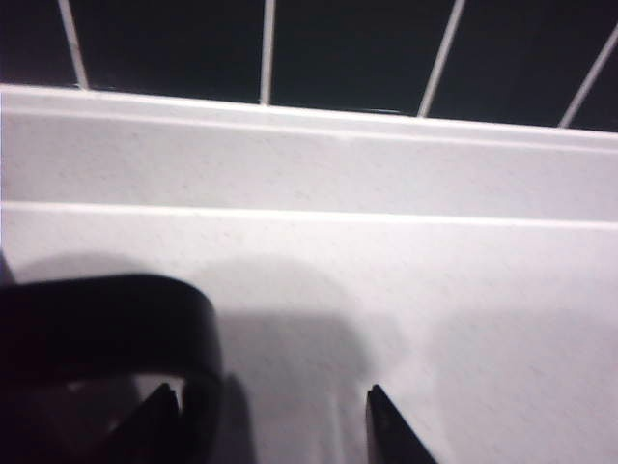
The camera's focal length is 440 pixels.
Which has the lower depth value, pixel (542, 101) or pixel (49, 277)? Reply in plain English. Answer: Pixel (49, 277) is the nearer one.
For this image, is pixel (433, 34) less than 10 inches away from the camera? Answer: Yes.
What's the spatial distance between pixel (49, 277) and pixel (433, 34) (inches)? Reply in plain English. Answer: roughly 7.6 inches
